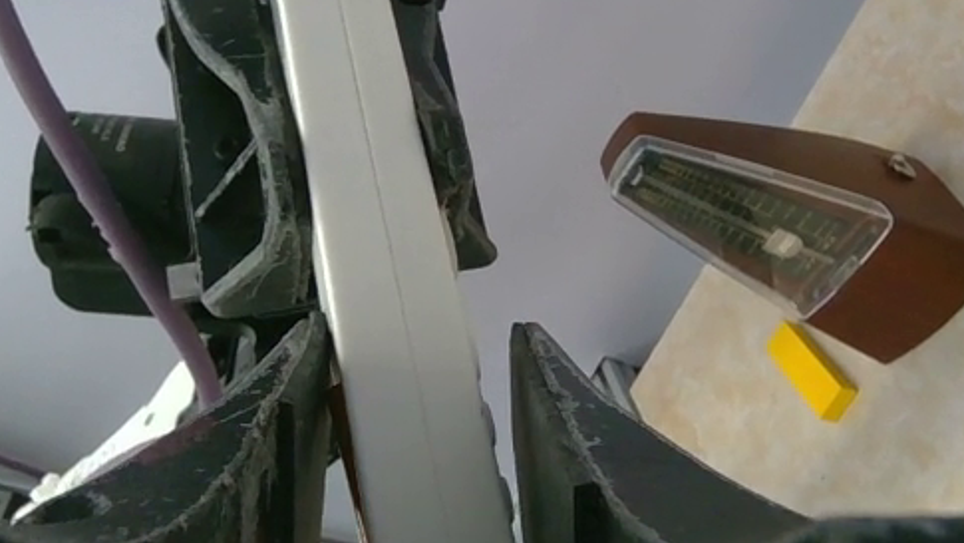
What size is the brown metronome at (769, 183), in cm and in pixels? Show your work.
Actual size: about 19.0 cm
Edges: (666, 115), (958, 307)
Size in the image = sqrt((958 - 666)^2 + (307 - 115)^2) = 349 px
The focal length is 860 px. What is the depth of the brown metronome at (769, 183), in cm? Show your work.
Depth = focal length * actual size / size in the image = 860 * 19.0 / 349 = 46.8 cm
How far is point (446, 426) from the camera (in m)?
0.118
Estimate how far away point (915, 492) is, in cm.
45.5
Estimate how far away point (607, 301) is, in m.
0.774
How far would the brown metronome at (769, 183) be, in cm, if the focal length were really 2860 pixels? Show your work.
Depth = focal length * actual size / size in the image = 2860 * 19.0 / 349 = 155.7 cm
